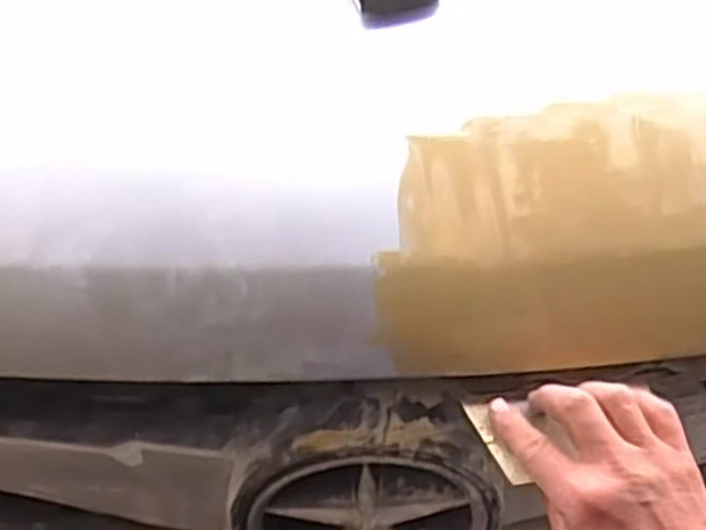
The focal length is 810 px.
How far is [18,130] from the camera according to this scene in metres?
0.602

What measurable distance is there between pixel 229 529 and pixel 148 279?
19.6 cm

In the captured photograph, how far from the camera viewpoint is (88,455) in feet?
2.016

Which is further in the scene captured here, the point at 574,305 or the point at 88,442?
the point at 88,442

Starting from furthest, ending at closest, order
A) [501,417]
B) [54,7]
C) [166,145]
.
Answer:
[54,7]
[166,145]
[501,417]

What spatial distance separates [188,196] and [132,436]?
187 mm

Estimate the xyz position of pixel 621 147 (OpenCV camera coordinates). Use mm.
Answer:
(197, -86, 583)

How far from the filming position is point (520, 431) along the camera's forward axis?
514 millimetres

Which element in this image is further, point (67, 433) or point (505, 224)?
point (67, 433)

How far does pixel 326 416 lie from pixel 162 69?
294 millimetres

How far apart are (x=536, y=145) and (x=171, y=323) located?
0.286 m

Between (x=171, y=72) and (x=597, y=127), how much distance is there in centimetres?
32.7

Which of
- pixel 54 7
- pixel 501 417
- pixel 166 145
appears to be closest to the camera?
pixel 501 417

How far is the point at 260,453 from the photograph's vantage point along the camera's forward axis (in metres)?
0.585

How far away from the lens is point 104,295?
0.553 m

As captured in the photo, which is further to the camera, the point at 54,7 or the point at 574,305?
the point at 54,7

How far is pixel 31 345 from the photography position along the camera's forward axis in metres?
0.551

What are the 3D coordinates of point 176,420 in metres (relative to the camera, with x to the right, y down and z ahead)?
(-0.131, 0.116, 0.616)

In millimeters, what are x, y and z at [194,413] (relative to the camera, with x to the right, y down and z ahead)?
(-117, 111, 615)

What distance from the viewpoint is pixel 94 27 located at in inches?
26.34

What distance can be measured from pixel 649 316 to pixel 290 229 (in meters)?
0.257

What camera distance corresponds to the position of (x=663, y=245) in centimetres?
55.5

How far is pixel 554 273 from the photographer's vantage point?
554 mm
